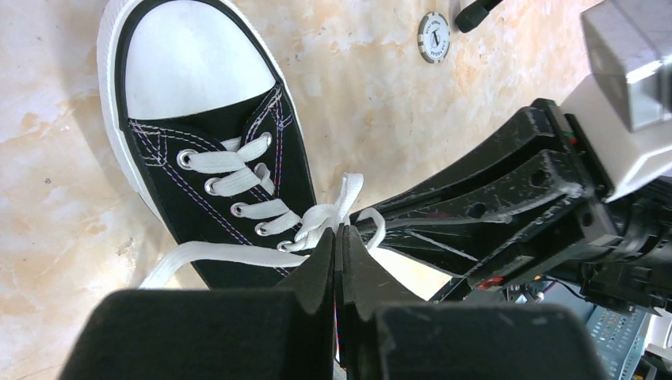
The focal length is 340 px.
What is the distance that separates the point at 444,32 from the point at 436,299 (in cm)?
27.0

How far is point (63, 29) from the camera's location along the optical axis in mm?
143

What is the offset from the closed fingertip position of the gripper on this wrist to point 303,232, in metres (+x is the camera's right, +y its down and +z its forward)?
(-0.020, 0.002, 0.025)

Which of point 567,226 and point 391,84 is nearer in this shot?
point 567,226

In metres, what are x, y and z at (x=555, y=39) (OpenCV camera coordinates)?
(0.272, -0.191, 0.431)

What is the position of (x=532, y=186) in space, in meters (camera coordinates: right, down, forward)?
(0.086, -0.002, 0.153)

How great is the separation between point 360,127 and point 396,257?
12.9cm

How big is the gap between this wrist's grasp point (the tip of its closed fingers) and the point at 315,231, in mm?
26

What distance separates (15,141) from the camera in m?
0.141

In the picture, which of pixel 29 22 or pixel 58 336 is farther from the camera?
pixel 58 336

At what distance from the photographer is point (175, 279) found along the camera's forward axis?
0.191 meters

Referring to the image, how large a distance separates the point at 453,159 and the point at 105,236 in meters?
0.292

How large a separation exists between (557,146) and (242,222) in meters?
0.154

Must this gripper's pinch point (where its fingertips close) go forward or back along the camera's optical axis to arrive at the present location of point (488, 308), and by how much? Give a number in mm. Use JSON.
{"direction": "back", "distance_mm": 116}

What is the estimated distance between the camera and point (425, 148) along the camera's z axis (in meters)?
0.310

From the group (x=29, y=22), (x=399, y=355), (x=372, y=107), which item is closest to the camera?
(x=399, y=355)

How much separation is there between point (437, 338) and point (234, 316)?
0.062 feet

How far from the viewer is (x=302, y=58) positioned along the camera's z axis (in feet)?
0.707

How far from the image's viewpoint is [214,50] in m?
0.145

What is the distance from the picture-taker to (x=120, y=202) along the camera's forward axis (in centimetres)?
16.9

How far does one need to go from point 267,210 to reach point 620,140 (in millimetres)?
158

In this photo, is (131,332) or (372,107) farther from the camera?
(372,107)

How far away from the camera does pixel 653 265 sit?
19.7 cm

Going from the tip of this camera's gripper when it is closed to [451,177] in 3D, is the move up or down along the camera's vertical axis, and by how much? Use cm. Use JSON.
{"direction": "up", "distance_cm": 2.6}

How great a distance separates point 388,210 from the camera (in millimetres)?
205

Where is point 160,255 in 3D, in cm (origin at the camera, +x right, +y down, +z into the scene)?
(-9.9, 3.6, 18.5)

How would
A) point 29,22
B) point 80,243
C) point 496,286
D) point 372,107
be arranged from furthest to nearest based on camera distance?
1. point 372,107
2. point 496,286
3. point 80,243
4. point 29,22
